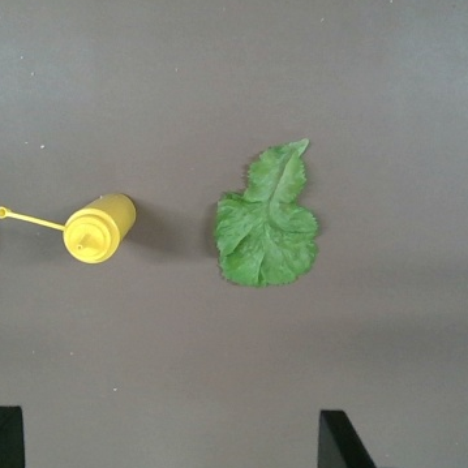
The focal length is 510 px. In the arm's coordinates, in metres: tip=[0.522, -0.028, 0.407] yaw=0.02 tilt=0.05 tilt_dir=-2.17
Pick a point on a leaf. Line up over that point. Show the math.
Leaf: pixel (265, 232)
Going straight down, the gripper lands at: (206, 234)
Gap right in the picture ≈ 0.065 m
Gap up in the picture ≈ 0.003 m
Picture right, in the arm's axes = (cos(yaw), sin(yaw)) = (cos(0.02), sin(0.02)) = (1.000, 0.020)
Picture up, in the arm's axes = (-sin(yaw), cos(yaw)) = (-0.020, 1.000)
Move = gap right × picture right + gap up × picture up = 0.065 × (1.000, 0.020) + 0.003 × (-0.020, 1.000) = (0.065, 0.004) m
Target = tip + move = (0.522, -0.028) + (0.065, 0.004) = (0.587, -0.024) m
Distance to move = √(0.065² + 0.004²) = 0.065 m
Lined up before moving (within 0.02 m)? 0.065 ≥ 0.02, so no
